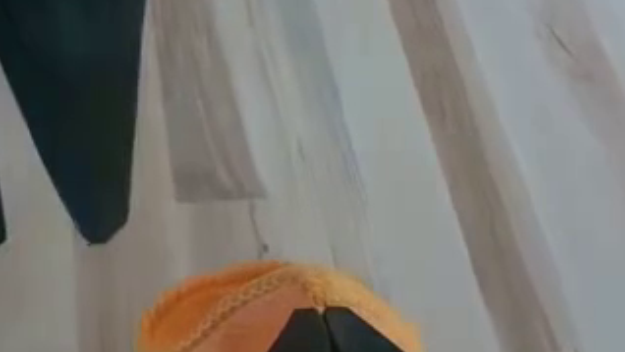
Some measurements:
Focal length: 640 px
Prompt: please estimate depth for the spot at x=219, y=231
Give it in centimetres. Digits only.
Response: 26.8

Prompt: What is the depth value of the spot at x=559, y=187 in centimetres? Digits only.
Response: 33.5

Prompt: What's the camera's distance to the spot at x=276, y=246 in centimetres? Digits only.
Response: 27.2

Prompt: I want to know how far the spot at x=205, y=337 is from the camera. Give it in centimetres. Digits only.
Response: 14.4

Prompt: What distance is the spot at x=584, y=124 from the camera at in centimetres? Digits only.
Response: 36.2

Prompt: How much is the distance from the spot at x=584, y=124 to the spot at x=219, y=231 in centimetres? Digits only.
Response: 21.4

Prompt: How far is the spot at x=559, y=187 to the spot at x=561, y=48 in centimetres? Digits only.
Response: 9.7

